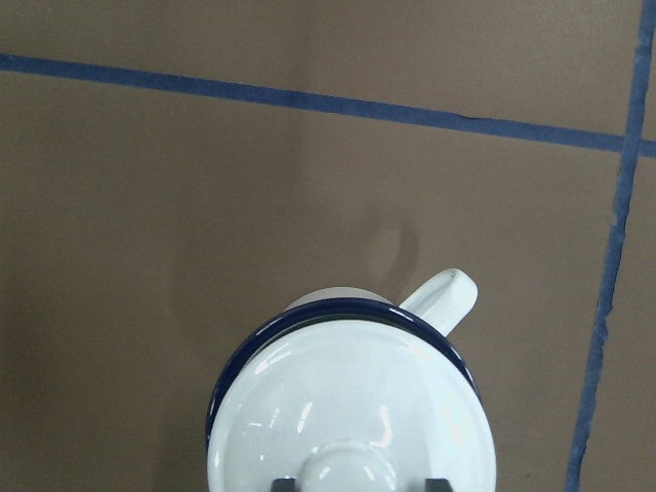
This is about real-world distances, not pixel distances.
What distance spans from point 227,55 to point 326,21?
6.2 cm

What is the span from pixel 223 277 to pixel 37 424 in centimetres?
14.9

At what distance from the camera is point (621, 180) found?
280 mm

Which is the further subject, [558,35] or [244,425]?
[558,35]

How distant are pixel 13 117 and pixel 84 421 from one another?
190 mm

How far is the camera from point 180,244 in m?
0.287

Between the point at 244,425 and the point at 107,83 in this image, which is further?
the point at 107,83

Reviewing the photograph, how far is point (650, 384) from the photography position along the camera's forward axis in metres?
0.286

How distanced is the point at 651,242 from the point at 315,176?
8.02 inches

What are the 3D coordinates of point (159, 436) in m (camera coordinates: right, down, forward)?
(-0.103, 0.115, 0.292)

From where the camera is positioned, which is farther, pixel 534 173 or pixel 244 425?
pixel 534 173

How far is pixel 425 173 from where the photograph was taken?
0.926ft

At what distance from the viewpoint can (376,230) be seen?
0.284 meters

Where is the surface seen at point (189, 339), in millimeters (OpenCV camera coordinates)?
(-84, 56, 289)

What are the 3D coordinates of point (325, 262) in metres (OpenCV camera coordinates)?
(-0.002, 0.009, 0.286)

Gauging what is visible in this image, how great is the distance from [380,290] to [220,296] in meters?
0.097

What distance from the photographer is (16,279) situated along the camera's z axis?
29.0cm

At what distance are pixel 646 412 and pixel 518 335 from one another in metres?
0.092

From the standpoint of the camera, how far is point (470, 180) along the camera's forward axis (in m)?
0.282

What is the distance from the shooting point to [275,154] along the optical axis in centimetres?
28.4

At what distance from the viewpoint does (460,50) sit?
278 millimetres
